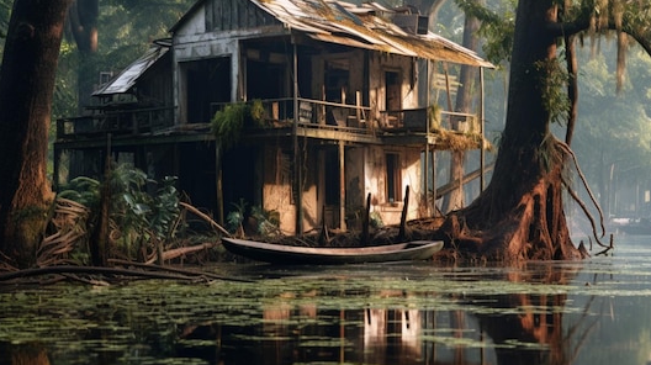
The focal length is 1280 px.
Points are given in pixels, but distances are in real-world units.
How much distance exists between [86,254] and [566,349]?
1309cm

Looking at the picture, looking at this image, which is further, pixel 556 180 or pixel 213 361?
pixel 556 180

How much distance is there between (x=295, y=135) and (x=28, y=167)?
11701mm

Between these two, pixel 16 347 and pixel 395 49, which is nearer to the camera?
pixel 16 347

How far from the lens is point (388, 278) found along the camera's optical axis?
23.5 metres

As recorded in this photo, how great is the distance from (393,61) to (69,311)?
28016 mm

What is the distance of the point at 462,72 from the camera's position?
6094 cm

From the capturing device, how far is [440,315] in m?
14.8

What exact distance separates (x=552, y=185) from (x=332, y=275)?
10822mm

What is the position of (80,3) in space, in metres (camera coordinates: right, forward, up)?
(-11.00, 57.39, 8.07)

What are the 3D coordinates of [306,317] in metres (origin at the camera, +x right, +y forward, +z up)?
(-0.22, 14.43, -1.53)

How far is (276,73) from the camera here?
1567 inches

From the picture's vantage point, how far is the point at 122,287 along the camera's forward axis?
19.9m

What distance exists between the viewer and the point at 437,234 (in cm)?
3343

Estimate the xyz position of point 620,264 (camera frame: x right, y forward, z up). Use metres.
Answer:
(7.42, 32.05, -2.06)

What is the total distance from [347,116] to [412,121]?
2.02m

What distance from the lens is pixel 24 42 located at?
24.2 meters

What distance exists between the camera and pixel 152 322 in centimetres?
1378

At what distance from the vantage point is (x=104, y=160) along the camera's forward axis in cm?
4222

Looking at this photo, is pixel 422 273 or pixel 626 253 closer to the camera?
pixel 422 273

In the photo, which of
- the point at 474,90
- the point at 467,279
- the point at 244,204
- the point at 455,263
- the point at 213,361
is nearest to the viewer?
the point at 213,361

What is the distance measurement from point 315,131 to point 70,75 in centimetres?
3146

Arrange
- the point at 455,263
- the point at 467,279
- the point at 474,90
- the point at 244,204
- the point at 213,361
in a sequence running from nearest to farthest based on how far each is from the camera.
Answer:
the point at 213,361 < the point at 467,279 < the point at 455,263 < the point at 244,204 < the point at 474,90
